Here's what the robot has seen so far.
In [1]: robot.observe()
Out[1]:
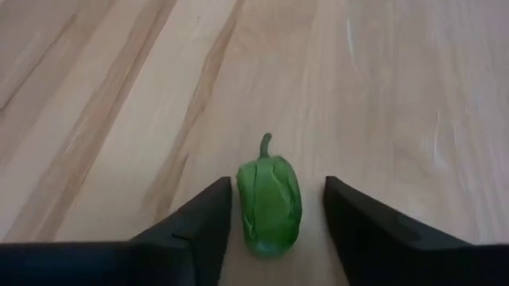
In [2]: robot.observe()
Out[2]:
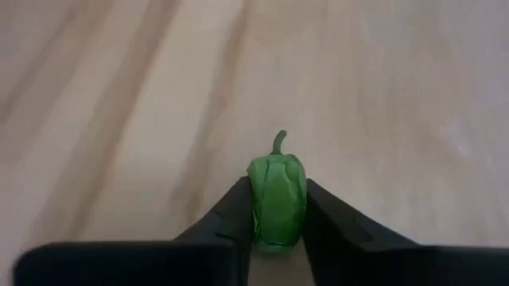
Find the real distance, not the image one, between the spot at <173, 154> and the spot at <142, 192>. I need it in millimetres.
~22 mm
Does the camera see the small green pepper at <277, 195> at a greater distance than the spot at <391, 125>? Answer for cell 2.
no
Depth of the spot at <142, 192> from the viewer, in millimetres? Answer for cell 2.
~117 mm
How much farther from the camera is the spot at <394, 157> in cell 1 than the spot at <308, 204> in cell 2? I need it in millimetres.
22 mm
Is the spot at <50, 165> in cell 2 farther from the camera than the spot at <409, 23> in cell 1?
no
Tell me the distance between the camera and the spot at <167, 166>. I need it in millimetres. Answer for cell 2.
~121 mm
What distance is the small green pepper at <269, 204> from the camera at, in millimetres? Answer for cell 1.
~93 mm
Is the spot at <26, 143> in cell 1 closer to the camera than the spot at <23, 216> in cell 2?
no
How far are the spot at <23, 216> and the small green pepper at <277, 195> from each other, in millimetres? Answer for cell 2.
~116 mm
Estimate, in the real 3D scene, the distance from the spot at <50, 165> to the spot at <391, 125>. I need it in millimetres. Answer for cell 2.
~166 mm
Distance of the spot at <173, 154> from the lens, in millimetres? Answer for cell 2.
~123 mm
